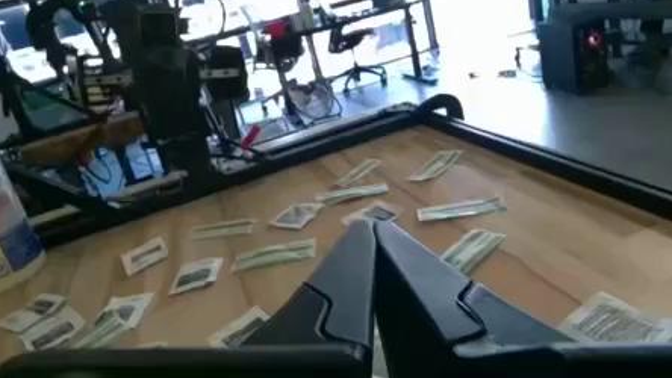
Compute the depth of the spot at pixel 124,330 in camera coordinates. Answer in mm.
Roughly 457 mm.
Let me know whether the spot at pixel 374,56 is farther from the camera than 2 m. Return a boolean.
True
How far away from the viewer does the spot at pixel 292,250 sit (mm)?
Roughly 520 mm.
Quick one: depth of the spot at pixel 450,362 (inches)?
Roughly 2.5 in.
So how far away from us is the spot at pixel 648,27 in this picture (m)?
Roughly 3.176 m.
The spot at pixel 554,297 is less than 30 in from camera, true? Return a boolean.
True
